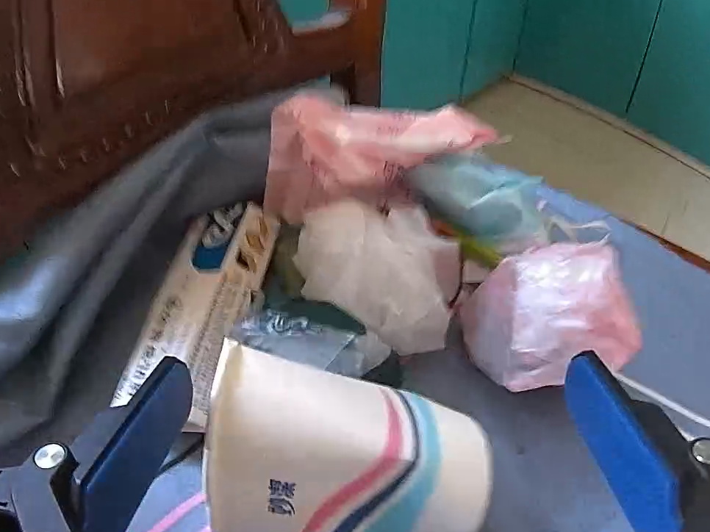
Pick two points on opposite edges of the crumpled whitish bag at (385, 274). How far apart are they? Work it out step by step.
Real span ≈ 7.4 cm
Endpoints: (295, 252), (457, 292)
Span in the image = √((457 - 295)² + (292 - 252)²) = 167 px
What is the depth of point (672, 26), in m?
1.034
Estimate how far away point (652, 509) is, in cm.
5.9
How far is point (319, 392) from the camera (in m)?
0.120
